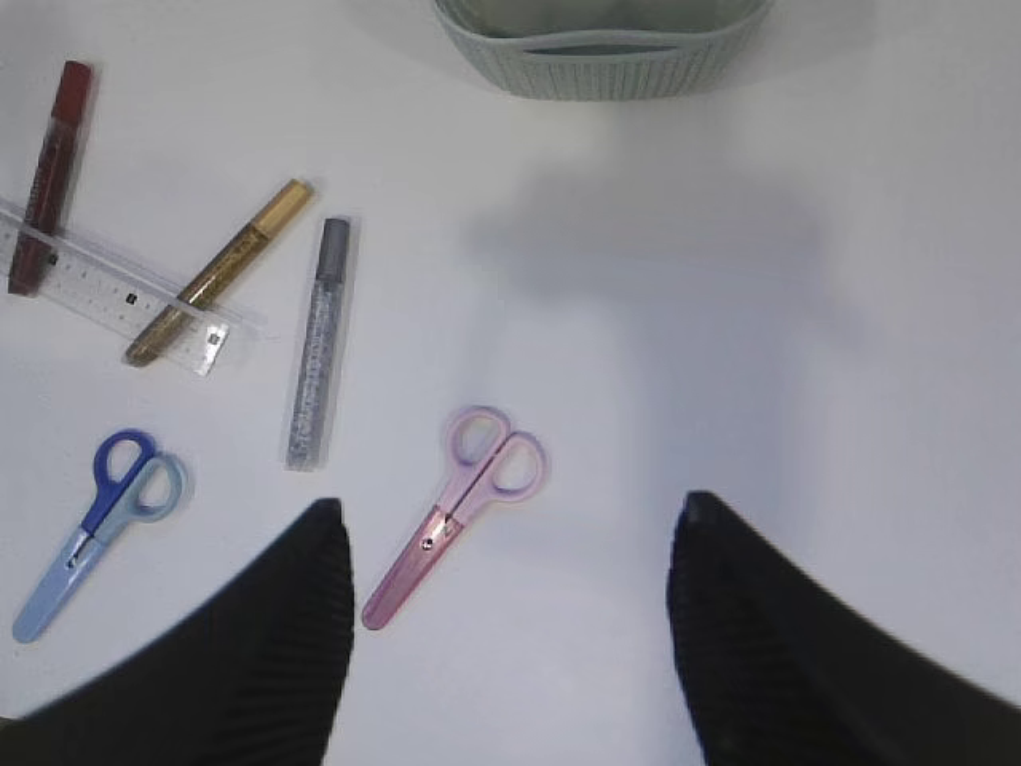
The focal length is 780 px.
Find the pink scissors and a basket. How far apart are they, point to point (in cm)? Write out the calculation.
Pink scissors: pixel (453, 535), depth ≈ 38.7 cm
Basket: pixel (599, 40), depth ≈ 31.7 cm
Offset in the image plane ≈ 22.5 cm
Depth offset = 38.7 − 31.7 = 7.0 cm
Distance = √(offset in the image plane² + depth offset²) = √(22.5² + 7.0²) = 23.6 cm
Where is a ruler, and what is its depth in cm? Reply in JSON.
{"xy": [110, 289], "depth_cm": 41.0}
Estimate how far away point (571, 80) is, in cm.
35.9
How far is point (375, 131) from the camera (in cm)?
41.6
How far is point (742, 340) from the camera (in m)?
0.382
